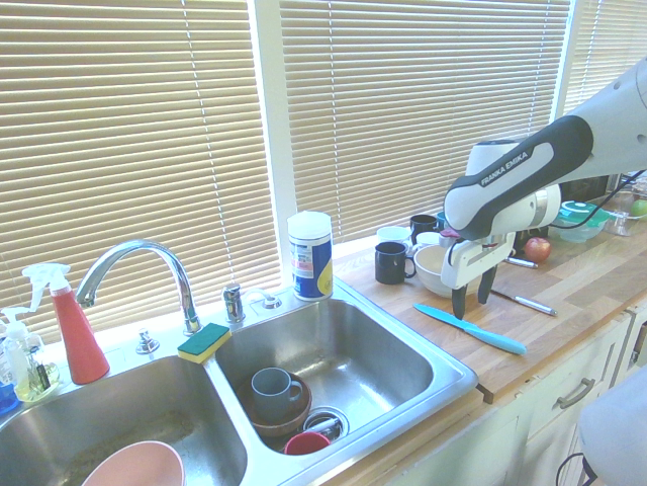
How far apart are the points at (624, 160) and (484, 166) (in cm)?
25.2
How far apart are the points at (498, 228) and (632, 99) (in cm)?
23.6
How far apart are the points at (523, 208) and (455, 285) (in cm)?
19.4
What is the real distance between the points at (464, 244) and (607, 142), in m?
0.33
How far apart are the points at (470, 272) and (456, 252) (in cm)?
6.3
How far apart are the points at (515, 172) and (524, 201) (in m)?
0.10
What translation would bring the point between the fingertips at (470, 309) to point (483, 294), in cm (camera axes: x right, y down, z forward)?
3.2, -3.0, 1.1
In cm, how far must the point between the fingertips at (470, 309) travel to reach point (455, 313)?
5.0
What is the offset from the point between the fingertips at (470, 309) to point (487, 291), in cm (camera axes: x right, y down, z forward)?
3.6, -3.8, 0.1
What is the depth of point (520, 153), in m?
0.50
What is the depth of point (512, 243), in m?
0.81
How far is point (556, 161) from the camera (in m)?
0.46
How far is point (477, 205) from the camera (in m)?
0.57
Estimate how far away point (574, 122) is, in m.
0.44
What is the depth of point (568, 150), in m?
0.44
